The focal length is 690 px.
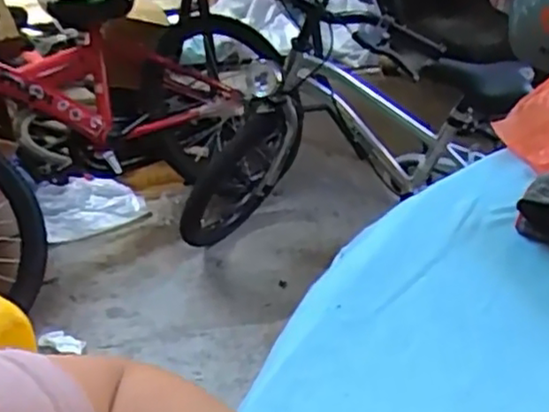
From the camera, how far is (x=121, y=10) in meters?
2.006

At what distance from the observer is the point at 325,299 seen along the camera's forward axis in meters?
0.444

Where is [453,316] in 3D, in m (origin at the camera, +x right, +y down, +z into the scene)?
(0.114, 0.070, 0.430)

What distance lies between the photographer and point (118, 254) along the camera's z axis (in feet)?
5.985

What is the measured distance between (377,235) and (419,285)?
63 millimetres

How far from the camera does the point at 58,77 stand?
1792 millimetres

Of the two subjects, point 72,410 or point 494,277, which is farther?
point 494,277

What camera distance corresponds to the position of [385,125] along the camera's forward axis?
159.4 centimetres

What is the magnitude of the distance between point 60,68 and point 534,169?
143.5 centimetres

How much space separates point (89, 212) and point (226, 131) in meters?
0.439

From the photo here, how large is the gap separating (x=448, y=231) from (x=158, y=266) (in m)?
1.377

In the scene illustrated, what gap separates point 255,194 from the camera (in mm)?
1822

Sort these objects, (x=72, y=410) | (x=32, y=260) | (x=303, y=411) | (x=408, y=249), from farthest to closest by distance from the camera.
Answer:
(x=32, y=260), (x=408, y=249), (x=303, y=411), (x=72, y=410)

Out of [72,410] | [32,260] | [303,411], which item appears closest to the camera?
[72,410]

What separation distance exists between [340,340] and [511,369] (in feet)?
0.339

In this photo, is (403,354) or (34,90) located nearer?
(403,354)

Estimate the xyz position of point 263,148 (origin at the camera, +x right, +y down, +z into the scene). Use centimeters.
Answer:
(-2.6, -13.7, 168.2)

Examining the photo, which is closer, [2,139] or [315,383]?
[315,383]

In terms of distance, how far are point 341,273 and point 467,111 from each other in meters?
1.092

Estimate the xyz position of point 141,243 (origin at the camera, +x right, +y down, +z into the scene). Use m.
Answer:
(-0.339, 0.097, 1.813)

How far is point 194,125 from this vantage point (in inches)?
78.24

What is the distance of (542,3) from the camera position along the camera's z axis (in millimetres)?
2058

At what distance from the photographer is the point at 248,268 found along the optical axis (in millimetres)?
1868
